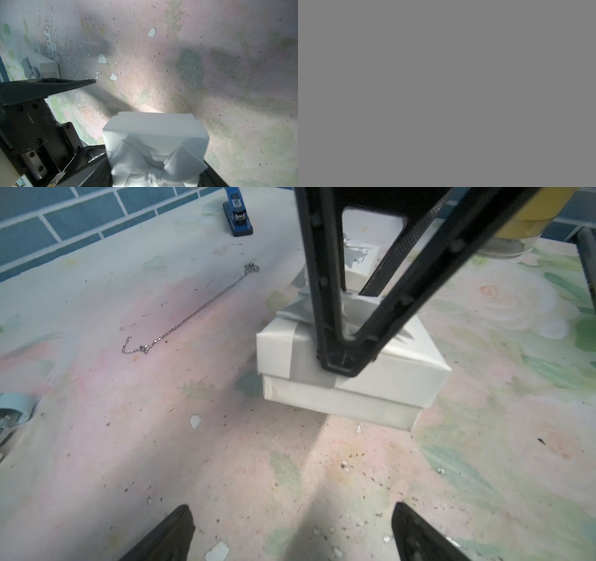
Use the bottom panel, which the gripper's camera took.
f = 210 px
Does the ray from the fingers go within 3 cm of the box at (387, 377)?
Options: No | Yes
No

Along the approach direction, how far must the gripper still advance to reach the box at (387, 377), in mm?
18 mm

